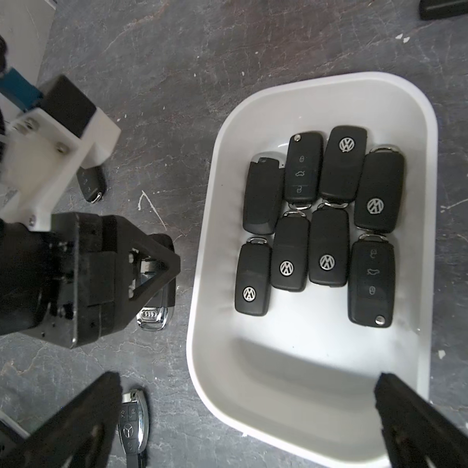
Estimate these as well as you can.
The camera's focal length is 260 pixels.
> I need the width of the black VW car key seen at (329,226). [mm] A rough figure will do.
Roughly 33 mm
> From where this photo was taken, how far away is the black VW car key seen at (329,226), in mm? A rough figure will do.
Roughly 227 mm
> how long is the black VW car key seen at (329,226)
[mm] A rough figure will do.
Roughly 62 mm
